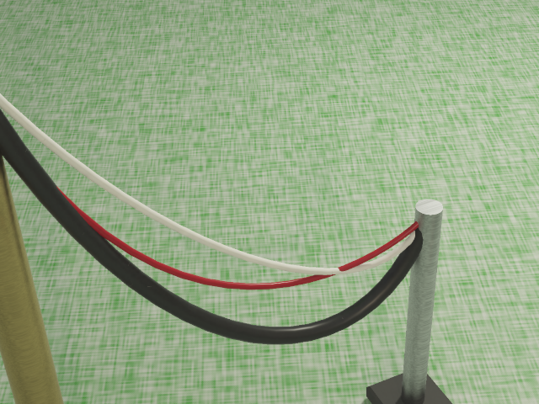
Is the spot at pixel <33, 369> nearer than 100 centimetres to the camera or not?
yes
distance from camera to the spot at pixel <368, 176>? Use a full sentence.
Seen from the camera, the spot at pixel <368, 176> lies at a depth of 102.8 centimetres.
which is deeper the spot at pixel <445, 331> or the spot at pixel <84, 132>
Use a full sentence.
When the spot at pixel <445, 331> and the spot at pixel <84, 132> are compared by camera distance, the farther is the spot at pixel <84, 132>.
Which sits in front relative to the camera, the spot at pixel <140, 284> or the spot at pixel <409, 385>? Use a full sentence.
Comparing how far the spot at pixel <140, 284> and the spot at pixel <409, 385> are from the camera, the nearer is the spot at pixel <140, 284>.
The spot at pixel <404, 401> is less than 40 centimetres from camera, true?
no
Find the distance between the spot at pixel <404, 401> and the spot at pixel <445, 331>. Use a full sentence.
The Euclidean distance from the spot at pixel <404, 401> to the spot at pixel <445, 331> measures 11.3 centimetres.
